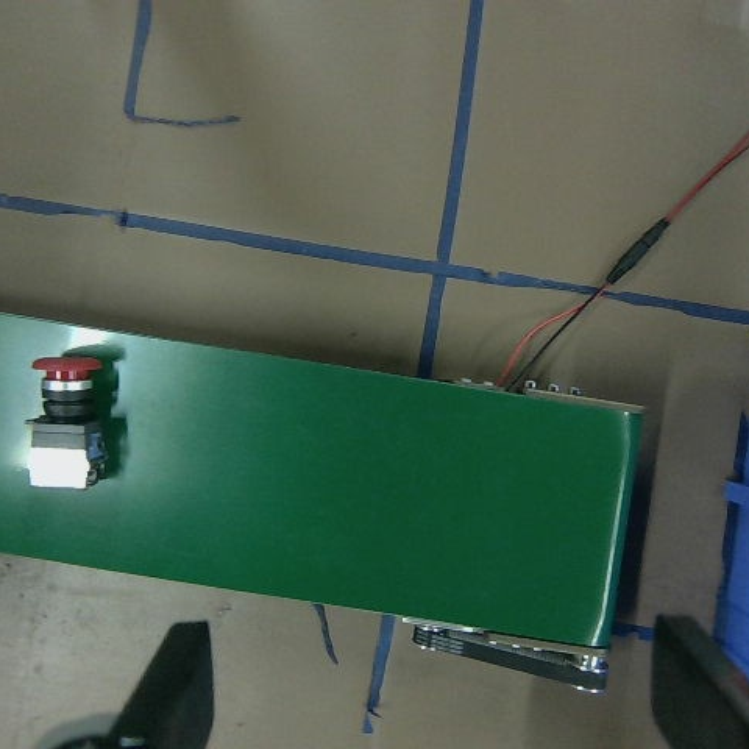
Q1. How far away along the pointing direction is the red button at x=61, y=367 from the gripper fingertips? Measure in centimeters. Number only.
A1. 28.1

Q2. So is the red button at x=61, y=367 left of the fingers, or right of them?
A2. left

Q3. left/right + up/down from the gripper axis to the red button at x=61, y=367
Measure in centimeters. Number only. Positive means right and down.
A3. -20.1, -3.1

